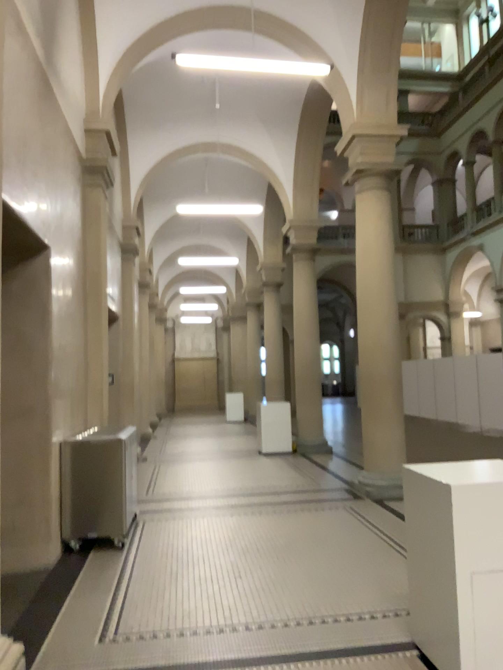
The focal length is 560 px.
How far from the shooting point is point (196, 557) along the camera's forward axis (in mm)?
4719

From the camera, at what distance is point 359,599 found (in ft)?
12.3

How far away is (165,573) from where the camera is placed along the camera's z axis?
4.39 metres

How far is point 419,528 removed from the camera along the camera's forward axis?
2.94 metres

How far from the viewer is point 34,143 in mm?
3906

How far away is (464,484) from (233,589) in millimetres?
2084

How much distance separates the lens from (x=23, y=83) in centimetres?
334

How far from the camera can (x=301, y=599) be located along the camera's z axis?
3.81m

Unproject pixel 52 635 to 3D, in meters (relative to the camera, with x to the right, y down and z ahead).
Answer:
(-1.20, 1.81, 3.36)

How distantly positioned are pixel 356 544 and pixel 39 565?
103 inches

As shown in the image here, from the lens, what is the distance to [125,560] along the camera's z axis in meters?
4.73

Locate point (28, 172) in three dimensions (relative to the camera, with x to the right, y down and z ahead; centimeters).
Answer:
(-158, -113, 396)

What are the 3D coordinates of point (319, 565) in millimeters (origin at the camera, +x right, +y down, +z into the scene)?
(528, 1830, 4422)

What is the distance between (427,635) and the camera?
2.89 meters
